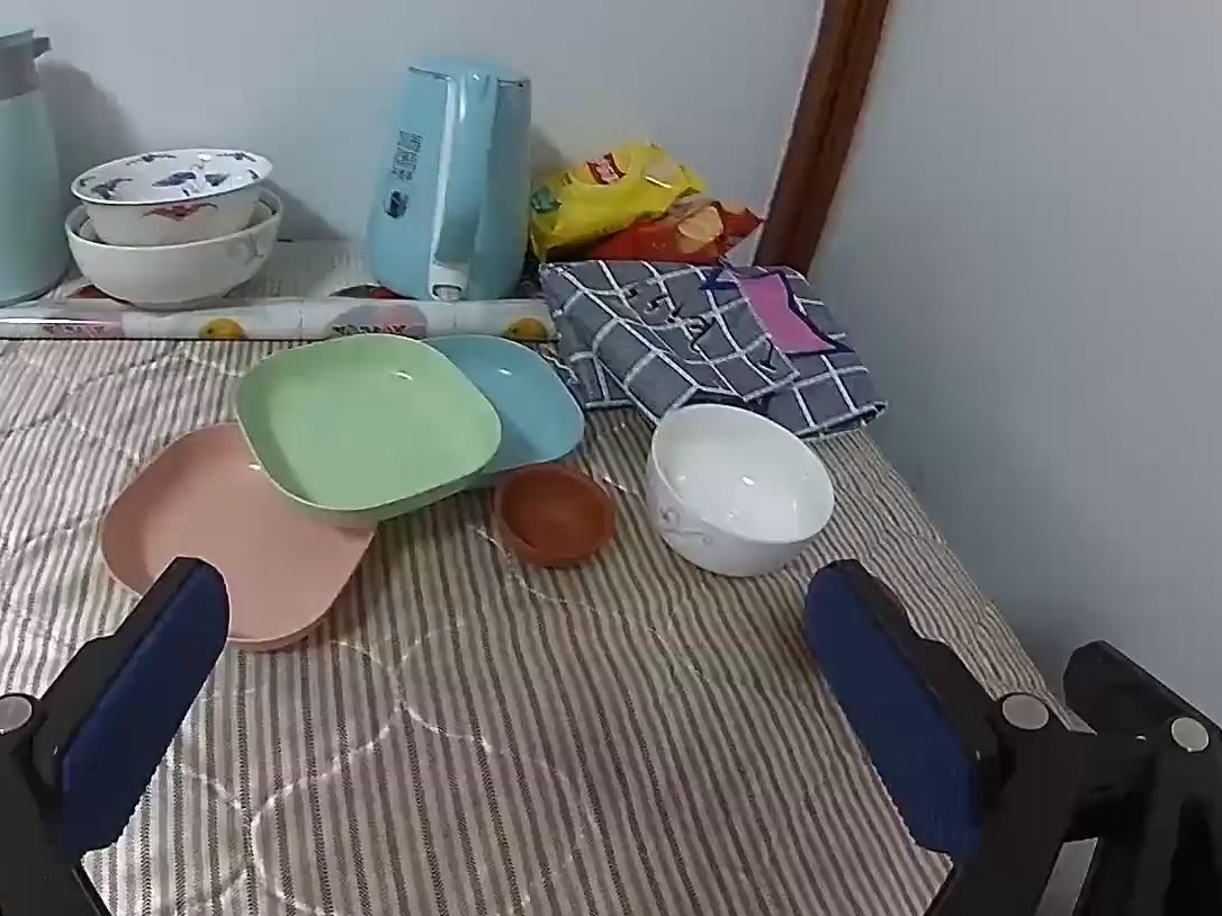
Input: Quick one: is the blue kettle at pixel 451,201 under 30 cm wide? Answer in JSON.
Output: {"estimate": true}
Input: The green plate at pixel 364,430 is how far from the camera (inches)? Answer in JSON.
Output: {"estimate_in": 16.2}
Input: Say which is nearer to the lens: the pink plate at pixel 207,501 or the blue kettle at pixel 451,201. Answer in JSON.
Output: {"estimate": "pink plate"}
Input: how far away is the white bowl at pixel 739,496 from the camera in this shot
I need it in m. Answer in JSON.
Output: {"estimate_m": 0.439}
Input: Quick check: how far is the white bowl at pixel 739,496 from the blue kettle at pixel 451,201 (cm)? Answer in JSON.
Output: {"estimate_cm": 28.9}
